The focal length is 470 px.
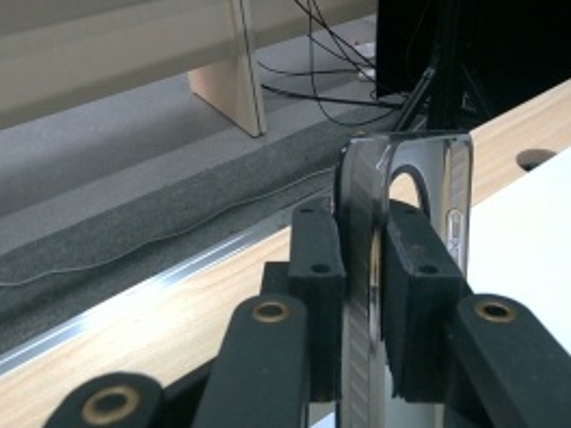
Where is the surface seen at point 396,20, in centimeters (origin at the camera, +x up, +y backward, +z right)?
(59.5, -140.9, 34.4)

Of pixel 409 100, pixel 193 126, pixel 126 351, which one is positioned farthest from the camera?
pixel 193 126

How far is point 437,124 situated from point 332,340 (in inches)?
61.25

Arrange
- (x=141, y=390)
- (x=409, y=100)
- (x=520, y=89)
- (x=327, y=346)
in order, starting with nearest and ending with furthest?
(x=141, y=390)
(x=327, y=346)
(x=520, y=89)
(x=409, y=100)

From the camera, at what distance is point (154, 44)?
4.675 feet

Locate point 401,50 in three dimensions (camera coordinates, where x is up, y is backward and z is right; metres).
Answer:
(0.524, -1.474, 0.373)

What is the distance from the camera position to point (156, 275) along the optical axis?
131.4 cm

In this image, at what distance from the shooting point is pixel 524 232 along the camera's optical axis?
34.3 centimetres

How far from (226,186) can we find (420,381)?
1.52 m

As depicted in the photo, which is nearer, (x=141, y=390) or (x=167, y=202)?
(x=141, y=390)

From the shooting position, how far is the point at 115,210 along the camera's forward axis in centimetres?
154.8

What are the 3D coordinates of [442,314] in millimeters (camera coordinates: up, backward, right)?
(-17, -76, 26)

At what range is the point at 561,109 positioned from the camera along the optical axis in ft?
1.68

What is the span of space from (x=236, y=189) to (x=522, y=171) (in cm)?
120.0

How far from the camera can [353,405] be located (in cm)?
10.0

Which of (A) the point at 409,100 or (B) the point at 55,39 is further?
(A) the point at 409,100

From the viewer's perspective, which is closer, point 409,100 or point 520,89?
point 520,89

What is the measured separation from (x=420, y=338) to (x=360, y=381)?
26mm

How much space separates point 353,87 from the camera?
201.7cm

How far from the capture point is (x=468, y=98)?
4.786 feet

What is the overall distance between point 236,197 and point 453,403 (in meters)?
1.47

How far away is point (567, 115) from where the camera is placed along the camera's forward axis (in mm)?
501

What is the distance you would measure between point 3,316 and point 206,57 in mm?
949
